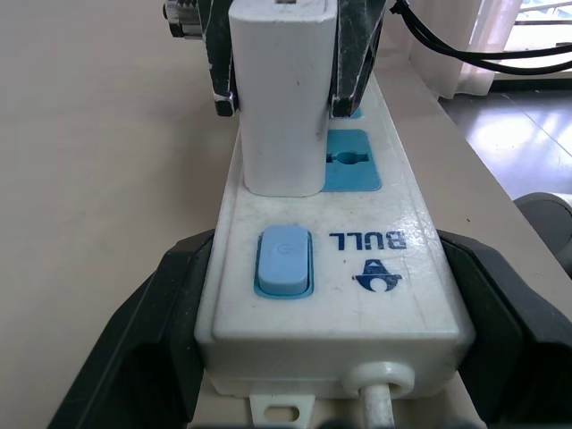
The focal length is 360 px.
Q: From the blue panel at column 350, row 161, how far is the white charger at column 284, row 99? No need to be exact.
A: Straight line: 5 centimeters.
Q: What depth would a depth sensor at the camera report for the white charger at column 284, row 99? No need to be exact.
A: Roughly 7 centimeters from the viewpoint.
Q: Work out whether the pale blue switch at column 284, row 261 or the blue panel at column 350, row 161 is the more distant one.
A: It's the blue panel.
